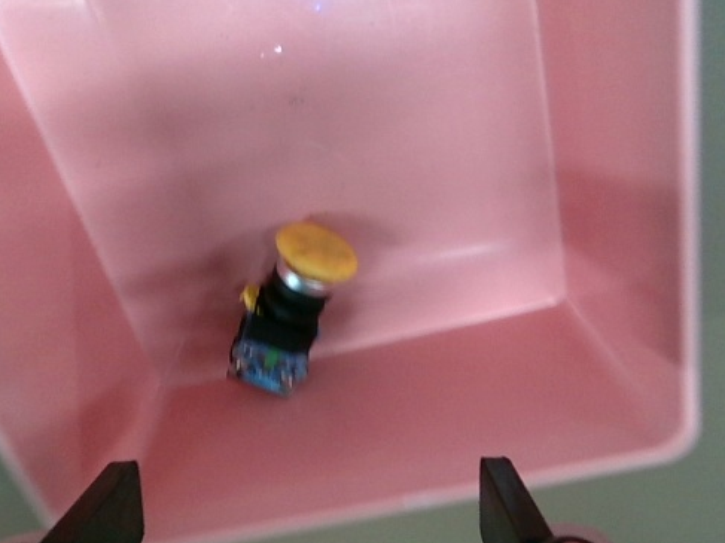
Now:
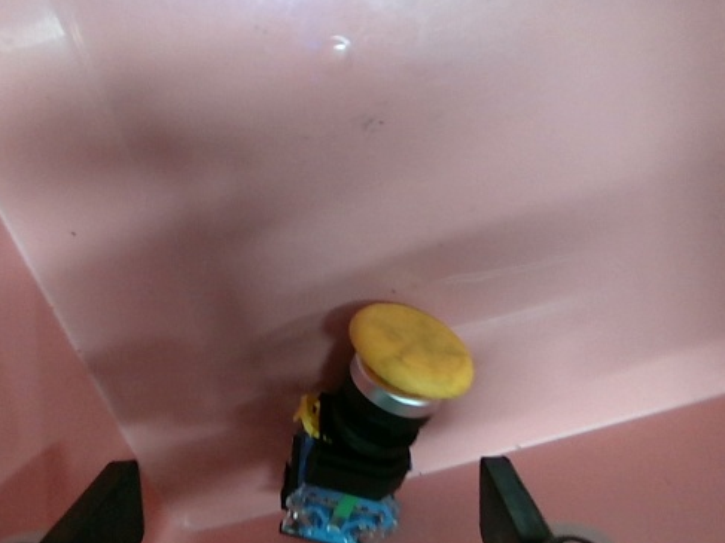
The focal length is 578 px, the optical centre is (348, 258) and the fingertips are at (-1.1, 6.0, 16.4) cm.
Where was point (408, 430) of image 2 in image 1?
[314, 307]
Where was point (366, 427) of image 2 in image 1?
[286, 305]
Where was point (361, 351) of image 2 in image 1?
[281, 251]
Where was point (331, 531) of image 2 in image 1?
[262, 378]
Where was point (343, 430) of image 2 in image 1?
[271, 307]
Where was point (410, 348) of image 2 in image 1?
[312, 248]
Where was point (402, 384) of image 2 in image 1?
[306, 271]
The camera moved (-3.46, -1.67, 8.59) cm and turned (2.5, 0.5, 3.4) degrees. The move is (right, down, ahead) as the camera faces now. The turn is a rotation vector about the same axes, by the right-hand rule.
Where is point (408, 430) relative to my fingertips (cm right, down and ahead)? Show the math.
Same point in image 1: (314, 307)
Lens distortion: small
Corrected for the turn = (314, 307) rotated by (-2.5, -0.5, -3.4) degrees = (312, 335)
Parallax in x = 312 - 408 = -96 px
Pixels from centre = 312 - 348 = -36 px
Depth = (focal length * move right - pixels from centre * move ahead) / parallax = (578 * (-3.46) - (-36) * 8.59) / (-96) = (-1999.88 - (-309.24)) / (-96) = -1690.64 / (-96) = 17.6 cm
Right of the camera = (x - centre x) * depth / focal length = (408 - 348) * 17.6 / 578 = 1.8 cm
Down from the camera = (y - centre y) * depth / focal length = (430 - 258) * 17.6 / 578 = 5.2 cm
Offset = (right, down, depth) - fingertips = (1.8, 5.2, 17.6) - (-1.1, 6.0, 16.4) = (2.9, -0.8, 1.2) cm
Between the fingers? maybe
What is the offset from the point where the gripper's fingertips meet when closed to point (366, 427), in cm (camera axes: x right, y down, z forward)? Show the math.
Same point in image 1: (286, 305)
Lens distortion: small
Corrected for the turn = (286, 305) rotated by (-2.5, -0.5, -3.4) degrees = (284, 334)
Parallax in y = 334 - 427 = -93 px
Pixels from centre = 334 - 258 = 76 px
Depth = (focal length * move down - pixels from centre * move ahead) / parallax = (578 * (-1.67) - 76 * 8.59) / (-93) = (-965.26 - 652.84) / (-93) = -1618.1 / (-93) = 17.4 cm
Right of the camera = (x - centre x) * depth / focal length = (366 - 348) * 17.4 / 578 = 0.5 cm
Down from the camera = (y - centre y) * depth / focal length = (427 - 258) * 17.4 / 578 = 5.1 cm
Offset = (right, down, depth) - fingertips = (0.5, 5.1, 17.4) - (-1.1, 6.0, 16.4) = (1.6, -0.9, 1.0) cm
Between the fingers? maybe
